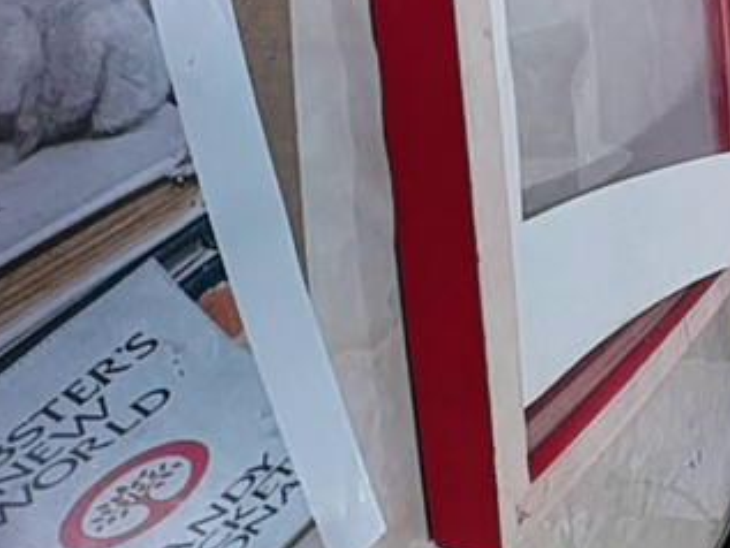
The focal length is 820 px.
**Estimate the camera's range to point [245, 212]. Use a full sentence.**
Point [245, 212] lies at roughly 13.7 cm from the camera.

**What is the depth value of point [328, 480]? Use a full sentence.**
From the lens, point [328, 480] is about 15.5 cm away.

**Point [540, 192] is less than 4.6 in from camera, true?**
no

